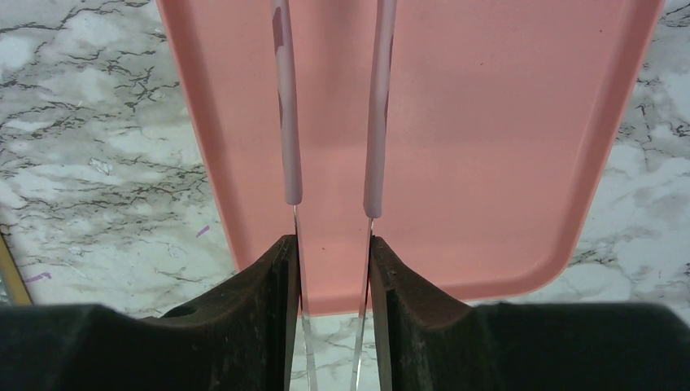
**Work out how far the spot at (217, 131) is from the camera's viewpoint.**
183 mm

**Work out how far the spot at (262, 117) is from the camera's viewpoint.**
183 mm

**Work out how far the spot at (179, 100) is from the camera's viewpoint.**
179 mm

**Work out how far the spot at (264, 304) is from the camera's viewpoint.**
81 mm

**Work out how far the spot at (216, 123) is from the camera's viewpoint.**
181 mm

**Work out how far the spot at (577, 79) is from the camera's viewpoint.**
183 mm

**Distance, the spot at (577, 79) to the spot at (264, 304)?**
193 mm

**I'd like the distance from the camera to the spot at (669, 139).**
210 mm

